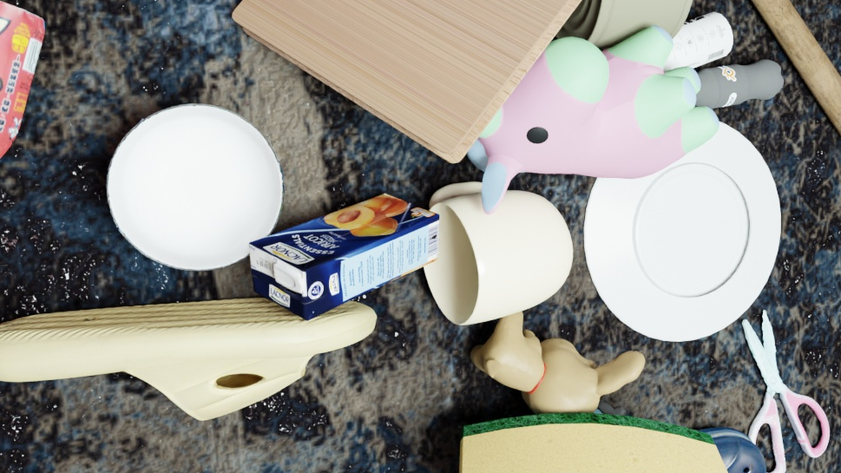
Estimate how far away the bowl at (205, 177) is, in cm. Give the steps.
Endpoints: (106, 187), (283, 187)
True size ≈ 12.5 cm
Size in pixels = 283 − 106 = 177 px
Focal length ≈ 800 px
Depth = focal length × true size / size in pixels = 800 × 12.5 / 177 = 56.5 cm
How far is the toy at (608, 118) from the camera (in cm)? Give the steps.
Endpoints: (472, 161), (710, 107)
True size ≈ 19.0 cm
Size in pixels = √((710 − 472)² + (161 − 107)²) = 244 px
Depth = focal length × true size / size in pixels = 800 × 19.0 / 244 = 62.3 cm
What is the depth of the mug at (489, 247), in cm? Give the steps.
Endpoints: (423, 268), (571, 268)
True size ≈ 11.8 cm
Size in pixels = 571 − 423 = 148 px
Depth = focal length × true size / size in pixels = 800 × 11.8 / 148 = 63.8 cm
